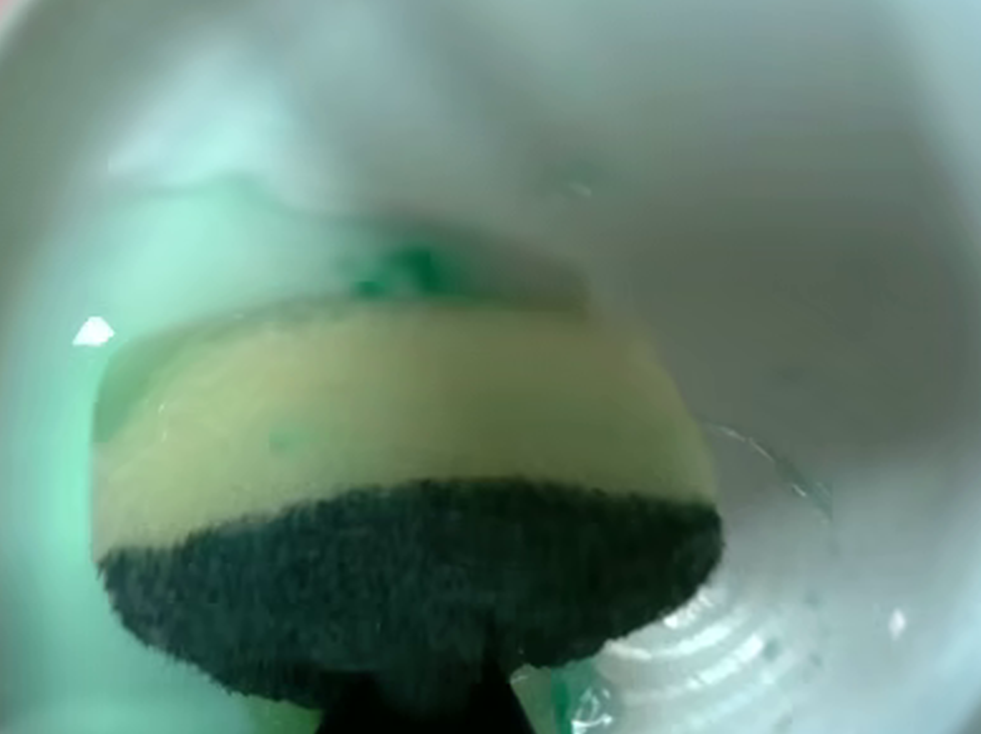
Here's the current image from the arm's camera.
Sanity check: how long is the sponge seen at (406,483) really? I'd say 0.073 metres.
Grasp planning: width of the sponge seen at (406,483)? The sponge seen at (406,483): about 0.043 metres.
